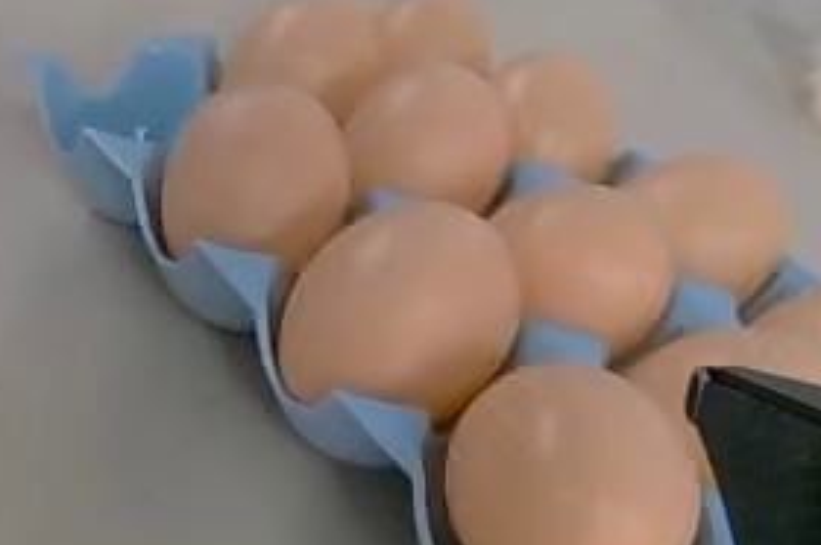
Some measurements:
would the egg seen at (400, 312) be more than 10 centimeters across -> no
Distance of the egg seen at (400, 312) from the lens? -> approx. 21.8 centimeters
